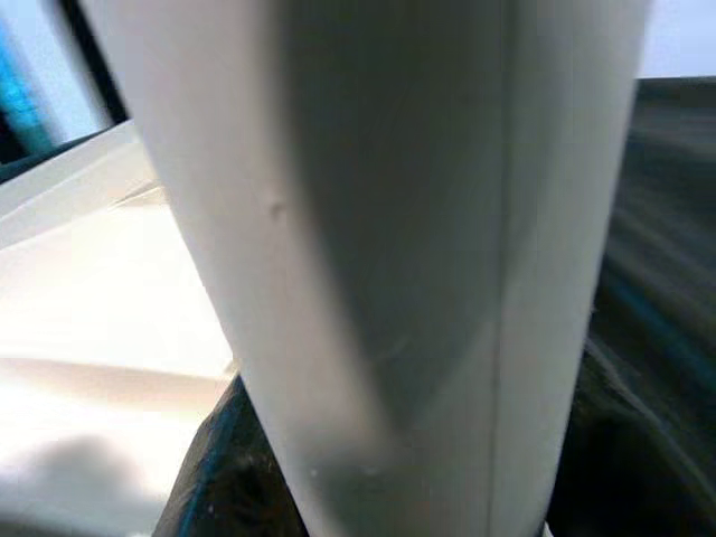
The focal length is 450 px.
[request] Need to know the nearer one: the spot at [302, 514] or the spot at [355, 35].
[reply] The spot at [355, 35]
[request] Depth of the spot at [496, 181] from the viewer, in centimetres?
[reply] 5.5cm
[request] Distance between the spot at [302, 514] and the spot at [355, 35] please
[centimetres]
[reply] 6.2cm
[request] Let me know the depth of the spot at [590, 516]. [centimetres]
[reply] 6.0cm
